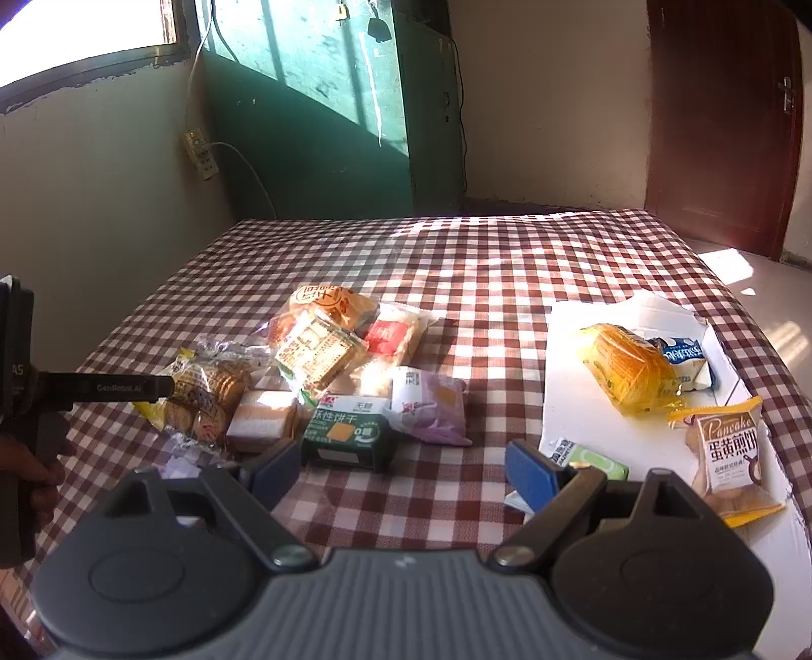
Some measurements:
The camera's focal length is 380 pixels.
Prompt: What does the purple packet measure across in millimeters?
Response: 50

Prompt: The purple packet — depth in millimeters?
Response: 247

